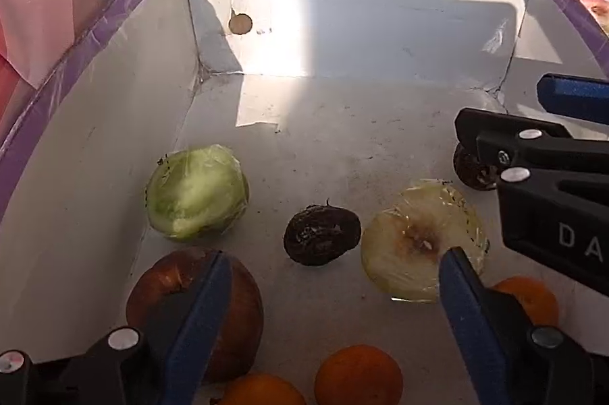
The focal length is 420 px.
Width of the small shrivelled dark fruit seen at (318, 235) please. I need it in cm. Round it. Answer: 4
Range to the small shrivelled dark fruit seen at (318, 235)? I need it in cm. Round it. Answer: 20
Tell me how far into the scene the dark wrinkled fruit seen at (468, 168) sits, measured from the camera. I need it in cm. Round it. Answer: 25
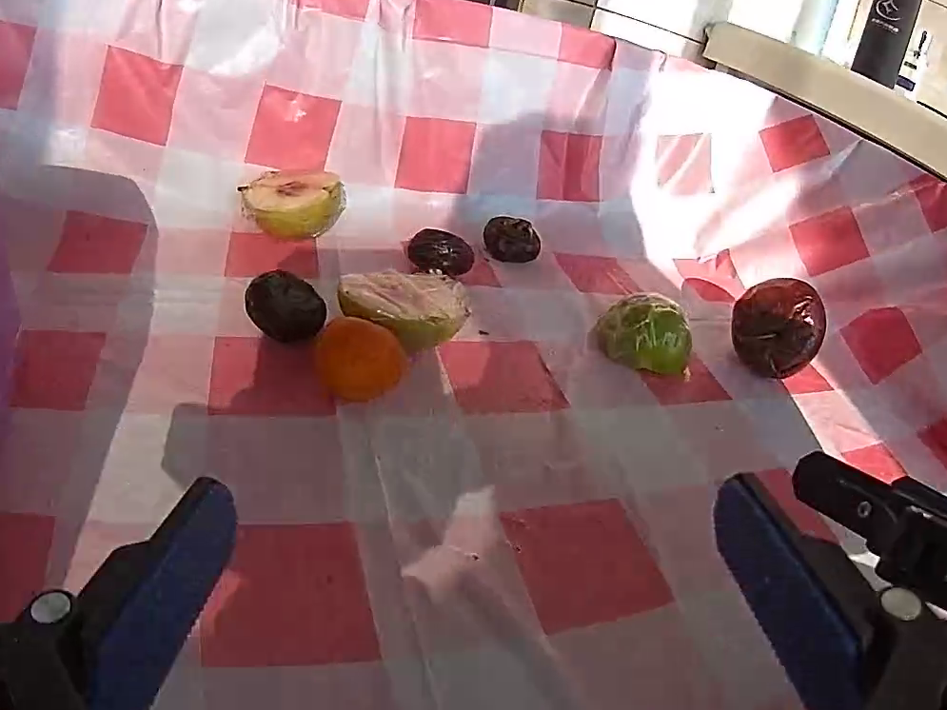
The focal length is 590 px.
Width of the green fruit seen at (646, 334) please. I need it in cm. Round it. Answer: 6
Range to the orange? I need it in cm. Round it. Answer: 24
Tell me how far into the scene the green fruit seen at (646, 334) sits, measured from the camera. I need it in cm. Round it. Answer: 32
